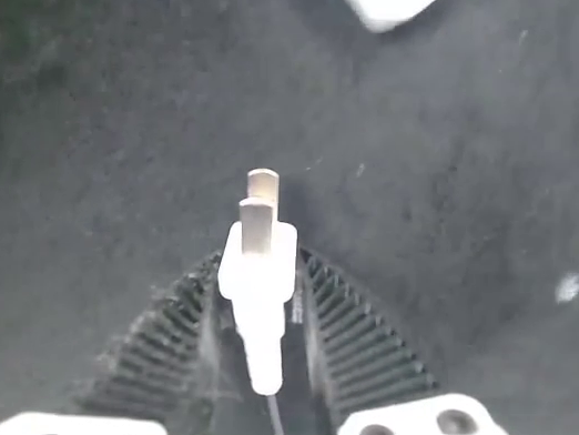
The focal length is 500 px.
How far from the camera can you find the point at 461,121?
0.405ft

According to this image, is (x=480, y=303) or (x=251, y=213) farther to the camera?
(x=480, y=303)

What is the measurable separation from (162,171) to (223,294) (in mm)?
32

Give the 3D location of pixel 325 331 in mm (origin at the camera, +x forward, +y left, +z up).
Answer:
(100, -7, -22)

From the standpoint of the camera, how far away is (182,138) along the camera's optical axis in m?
0.115

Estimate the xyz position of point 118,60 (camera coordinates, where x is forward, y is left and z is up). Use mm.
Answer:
(108, 37, 34)

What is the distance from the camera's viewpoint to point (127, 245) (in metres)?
0.119

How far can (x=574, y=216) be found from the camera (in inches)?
5.32

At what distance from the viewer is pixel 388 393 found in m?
0.085

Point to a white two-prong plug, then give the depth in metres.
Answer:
(253, 275), 0.108 metres

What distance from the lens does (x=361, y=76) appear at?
11.7 cm

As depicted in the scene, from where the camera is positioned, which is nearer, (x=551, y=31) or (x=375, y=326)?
(x=375, y=326)

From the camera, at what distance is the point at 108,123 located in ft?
0.366

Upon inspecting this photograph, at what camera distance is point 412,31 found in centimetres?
11.6

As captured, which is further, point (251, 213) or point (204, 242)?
point (204, 242)

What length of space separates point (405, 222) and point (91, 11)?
8.7 cm

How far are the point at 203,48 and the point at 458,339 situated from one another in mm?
101

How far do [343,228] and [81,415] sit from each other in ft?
0.231
